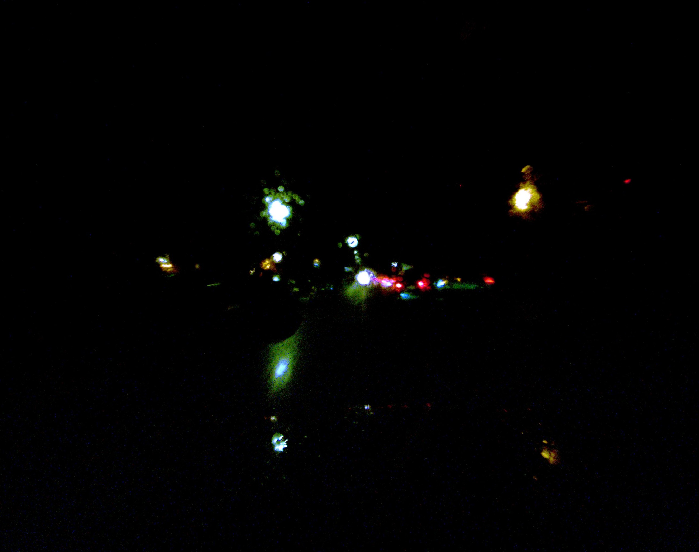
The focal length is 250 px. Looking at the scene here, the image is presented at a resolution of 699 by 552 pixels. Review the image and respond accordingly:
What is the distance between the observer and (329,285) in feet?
80.0

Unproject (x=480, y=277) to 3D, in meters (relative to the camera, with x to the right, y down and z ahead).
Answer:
(11.61, -0.12, 21.90)

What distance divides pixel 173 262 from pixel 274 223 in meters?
25.9

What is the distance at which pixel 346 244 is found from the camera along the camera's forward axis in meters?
54.8

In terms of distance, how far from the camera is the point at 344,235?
56587 mm

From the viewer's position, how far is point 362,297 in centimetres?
1861

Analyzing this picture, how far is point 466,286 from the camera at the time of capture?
22.1 metres

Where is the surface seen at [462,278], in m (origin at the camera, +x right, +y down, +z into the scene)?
(10.68, -0.04, 23.39)

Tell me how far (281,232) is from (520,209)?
45402mm

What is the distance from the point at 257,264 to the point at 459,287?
1871 inches

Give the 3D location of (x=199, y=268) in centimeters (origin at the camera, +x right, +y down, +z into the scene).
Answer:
(-3633, -245, 5889)

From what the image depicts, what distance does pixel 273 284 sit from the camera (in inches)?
367

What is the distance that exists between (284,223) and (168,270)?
2985 cm

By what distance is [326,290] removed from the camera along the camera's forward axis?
79.8 feet

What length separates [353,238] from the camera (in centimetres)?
5631

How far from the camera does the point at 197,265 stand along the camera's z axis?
194ft
